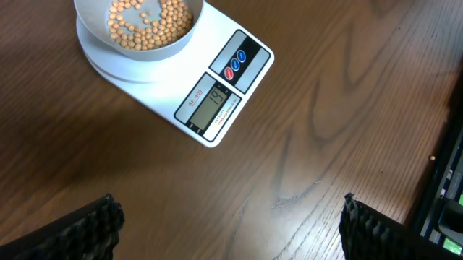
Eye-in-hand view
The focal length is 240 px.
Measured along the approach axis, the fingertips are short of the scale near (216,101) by 19.8 centimetres.
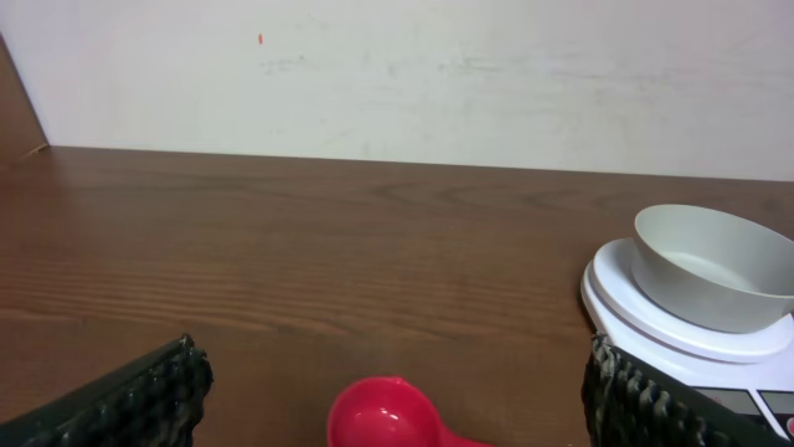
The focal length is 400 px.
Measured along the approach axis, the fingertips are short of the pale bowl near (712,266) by 22.3 centimetres.
